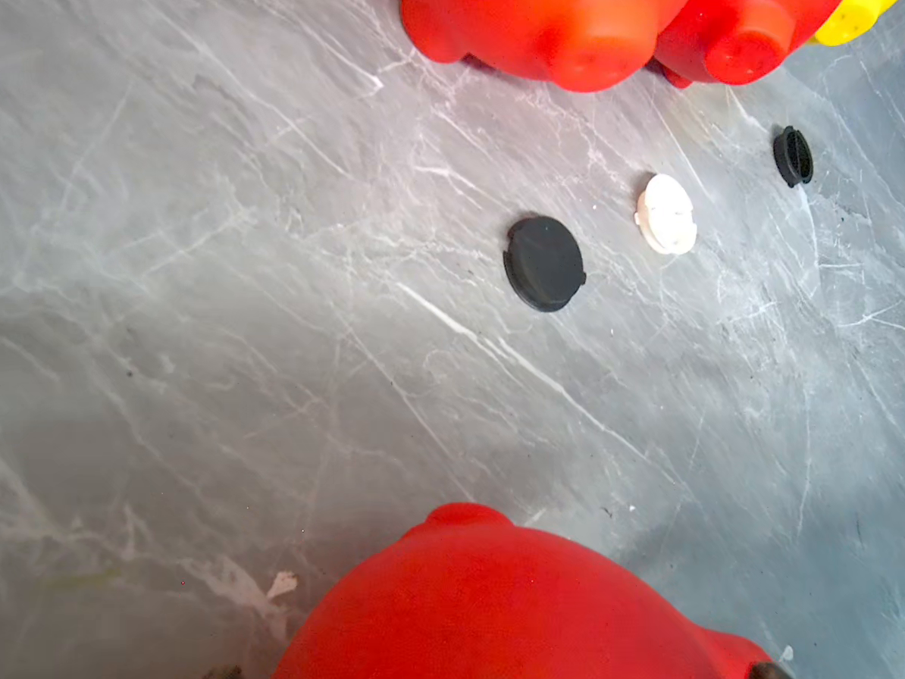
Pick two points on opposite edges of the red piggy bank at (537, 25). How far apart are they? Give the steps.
Actual span: about 8.8 cm
Endpoints: (404, 25), (665, 25)
Span in pixels = 665 - 404 = 261 px
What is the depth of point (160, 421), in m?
0.127
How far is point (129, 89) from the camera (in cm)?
13.3
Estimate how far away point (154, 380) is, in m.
0.128
